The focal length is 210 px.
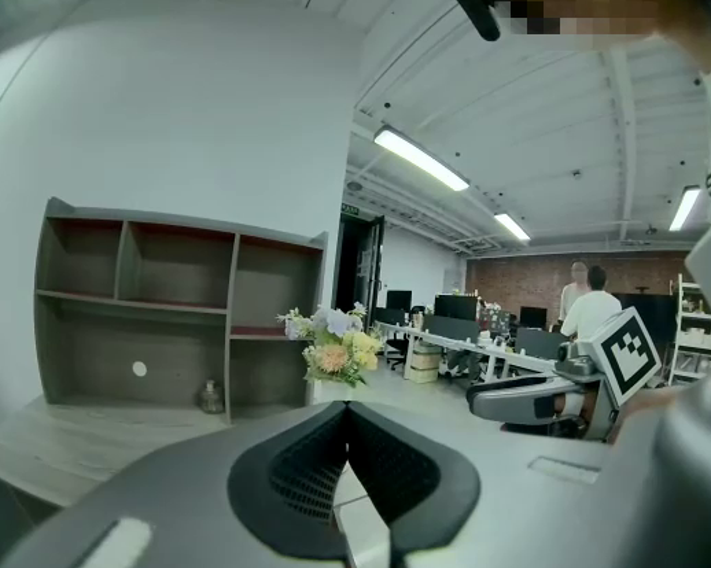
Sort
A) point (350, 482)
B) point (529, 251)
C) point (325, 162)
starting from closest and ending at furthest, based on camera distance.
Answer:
point (350, 482) → point (325, 162) → point (529, 251)

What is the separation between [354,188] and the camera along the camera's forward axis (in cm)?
254.7

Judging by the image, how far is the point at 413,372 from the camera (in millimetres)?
2854

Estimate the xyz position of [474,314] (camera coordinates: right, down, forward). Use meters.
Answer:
(1.364, 0.338, 2.187)

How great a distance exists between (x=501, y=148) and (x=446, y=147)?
611mm

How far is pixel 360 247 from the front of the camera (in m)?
3.939

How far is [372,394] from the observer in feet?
7.492

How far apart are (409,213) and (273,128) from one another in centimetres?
353.2

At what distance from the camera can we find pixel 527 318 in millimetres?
3512

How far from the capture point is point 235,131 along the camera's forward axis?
0.577m

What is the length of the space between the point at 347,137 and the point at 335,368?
0.924m

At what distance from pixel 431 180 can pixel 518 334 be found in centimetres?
221.5

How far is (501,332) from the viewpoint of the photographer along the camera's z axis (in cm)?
205.1

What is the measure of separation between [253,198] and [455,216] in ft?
12.394

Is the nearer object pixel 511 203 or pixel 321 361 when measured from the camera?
pixel 321 361

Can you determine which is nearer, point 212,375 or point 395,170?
point 212,375

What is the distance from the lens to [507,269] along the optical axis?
4193 millimetres

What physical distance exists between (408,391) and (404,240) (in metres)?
2.951

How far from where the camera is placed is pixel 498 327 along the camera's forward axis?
2.073 meters

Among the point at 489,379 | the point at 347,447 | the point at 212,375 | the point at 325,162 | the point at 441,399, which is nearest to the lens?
the point at 347,447

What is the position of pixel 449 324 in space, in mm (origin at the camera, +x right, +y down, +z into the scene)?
(1151, 482, 2382)

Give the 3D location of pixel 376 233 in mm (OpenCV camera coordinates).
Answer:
(374, -881, 3588)
